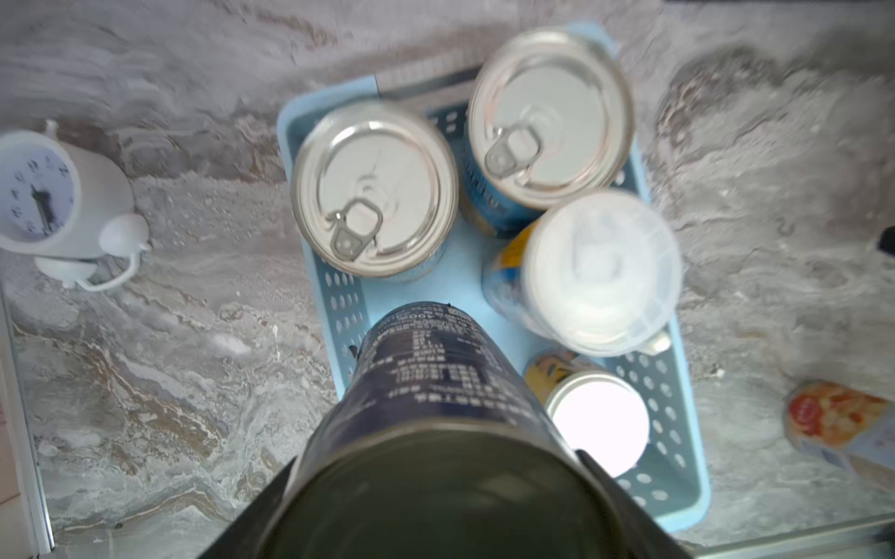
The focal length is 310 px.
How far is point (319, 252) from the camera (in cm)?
16.5
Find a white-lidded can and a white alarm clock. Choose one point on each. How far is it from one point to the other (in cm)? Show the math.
White-lidded can: at (374, 177), depth ~ 16.2 cm
White alarm clock: at (70, 220), depth ~ 23.1 cm
Difference across the image ~ 24.0 cm
Depth difference = 23.1 - 16.2 = 6.9 cm
Total distance = sqrt(difference across the image**2 + depth difference**2) = sqrt(24.0**2 + 6.9**2) = 25.0 cm
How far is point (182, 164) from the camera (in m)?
0.272
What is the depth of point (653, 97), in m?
0.270
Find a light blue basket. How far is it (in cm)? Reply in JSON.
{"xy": [666, 484], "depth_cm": 21.7}
